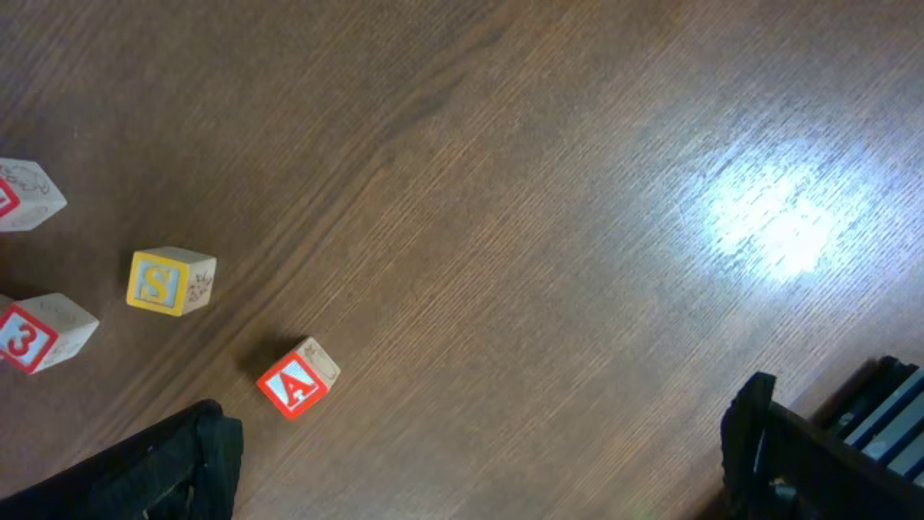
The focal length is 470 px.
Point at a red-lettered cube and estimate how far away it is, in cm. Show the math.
Position in the image: (299, 377)
Opposite edges: (273, 403), (327, 356)
Size in the image = √((327 - 273)² + (403 - 356)²) = 72 px
True size ≈ 3.9 cm
Depth = focal length · true size / size in the image = 470 · 3.9 / 72 = 25.5 cm
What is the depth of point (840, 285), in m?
0.29
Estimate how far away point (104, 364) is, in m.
0.29
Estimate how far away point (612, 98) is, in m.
0.28
